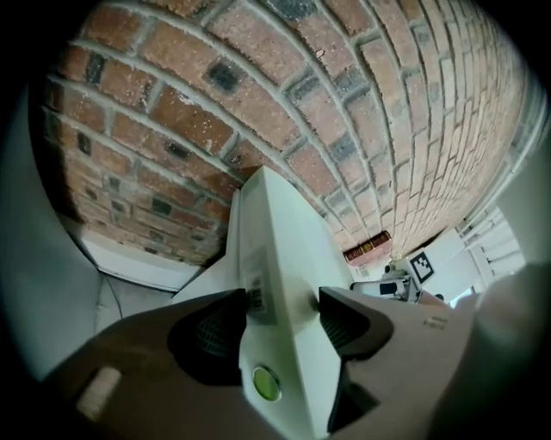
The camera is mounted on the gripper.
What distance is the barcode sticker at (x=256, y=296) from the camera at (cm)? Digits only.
8.7
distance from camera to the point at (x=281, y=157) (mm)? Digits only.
178
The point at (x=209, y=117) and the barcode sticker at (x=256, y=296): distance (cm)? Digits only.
19.2
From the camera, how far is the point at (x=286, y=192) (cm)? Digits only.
14.1
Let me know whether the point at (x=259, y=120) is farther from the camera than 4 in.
Yes.
